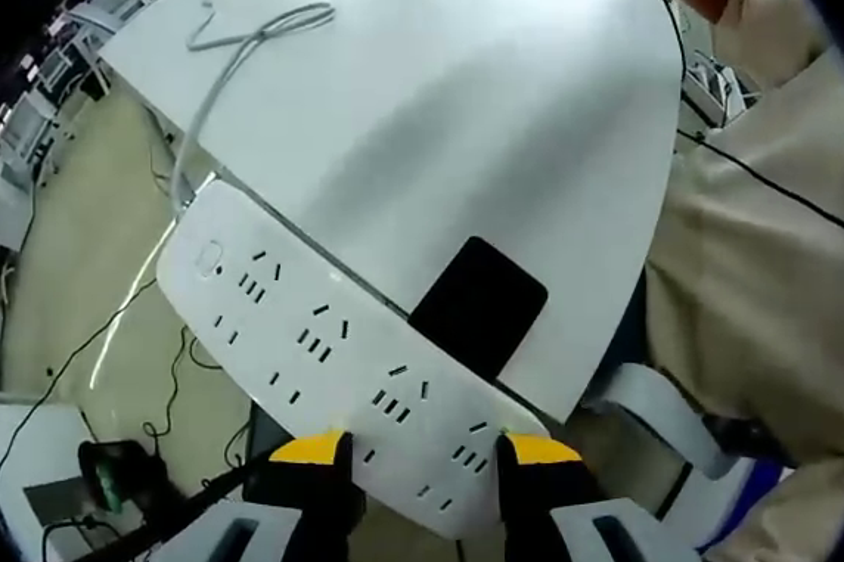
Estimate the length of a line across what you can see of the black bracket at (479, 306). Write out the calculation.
True size ≈ 5.0 cm
Opposite edges: (439, 277), (522, 338)
Apparent size = √((522 - 439)² + (338 - 277)²) = 103 px
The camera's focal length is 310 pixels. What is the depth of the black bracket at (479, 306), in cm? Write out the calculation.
Depth = focal length × true size / apparent size = 310 × 5.0 / 103 = 15.0 cm
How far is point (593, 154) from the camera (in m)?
0.170
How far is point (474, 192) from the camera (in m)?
0.158
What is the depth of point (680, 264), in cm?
26.1
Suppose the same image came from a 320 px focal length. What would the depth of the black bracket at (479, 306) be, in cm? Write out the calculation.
Depth = focal length × true size / apparent size = 320 × 5.0 / 103 = 15.5 cm
